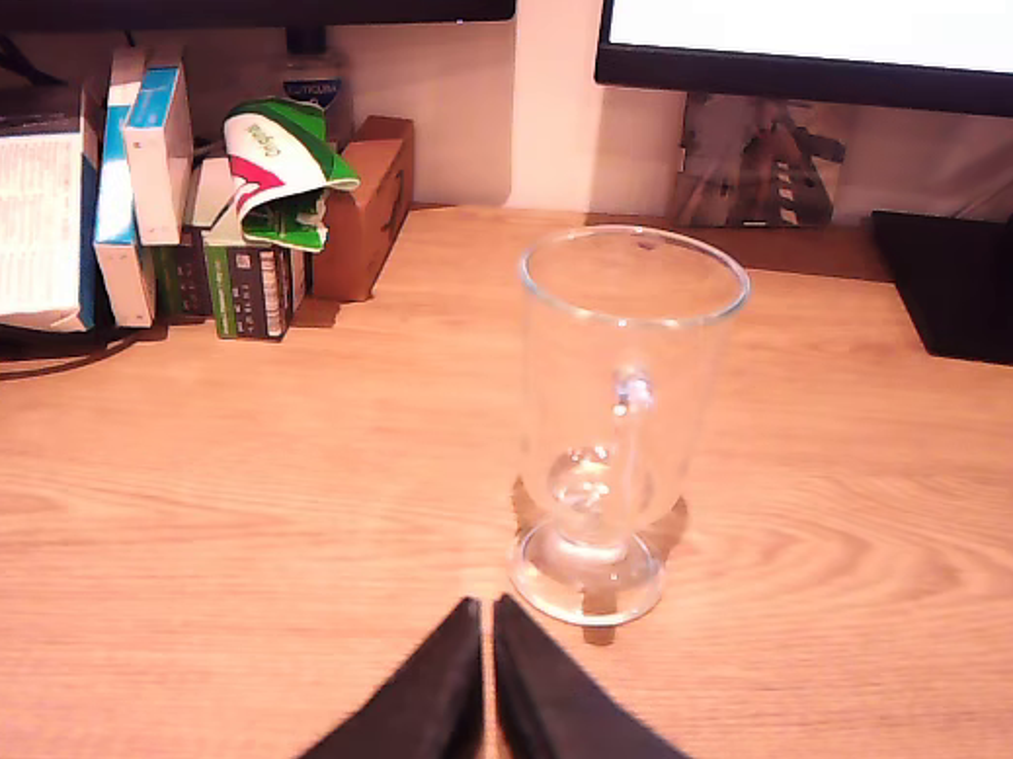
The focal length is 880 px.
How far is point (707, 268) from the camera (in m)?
0.25
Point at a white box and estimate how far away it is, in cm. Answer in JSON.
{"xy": [159, 125], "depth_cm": 38.1}
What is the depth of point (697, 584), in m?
0.30
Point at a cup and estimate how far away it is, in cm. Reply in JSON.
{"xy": [613, 443], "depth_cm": 23.5}
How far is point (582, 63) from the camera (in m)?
0.54
